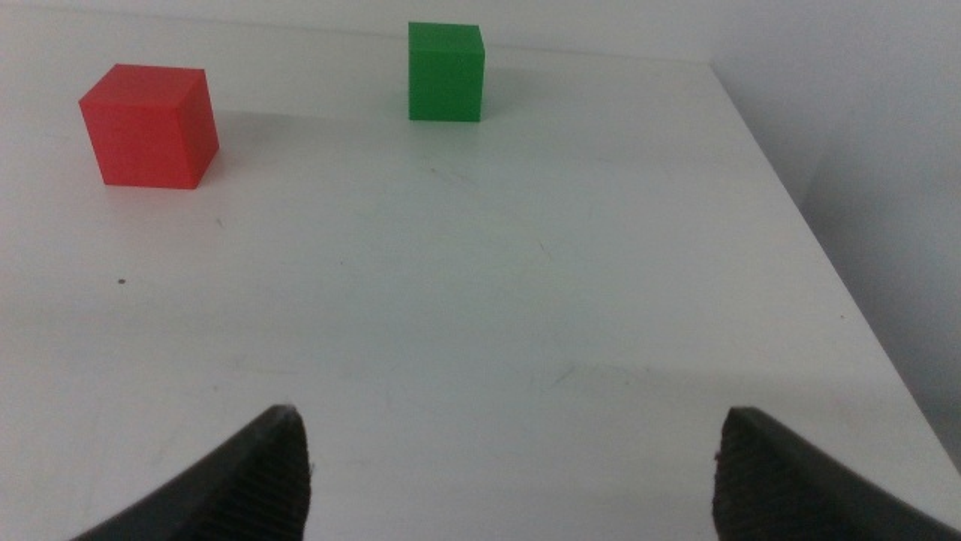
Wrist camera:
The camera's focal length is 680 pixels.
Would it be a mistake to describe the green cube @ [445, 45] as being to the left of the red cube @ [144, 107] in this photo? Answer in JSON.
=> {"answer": "yes"}
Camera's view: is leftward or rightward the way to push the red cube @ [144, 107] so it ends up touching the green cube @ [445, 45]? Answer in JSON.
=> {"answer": "rightward"}
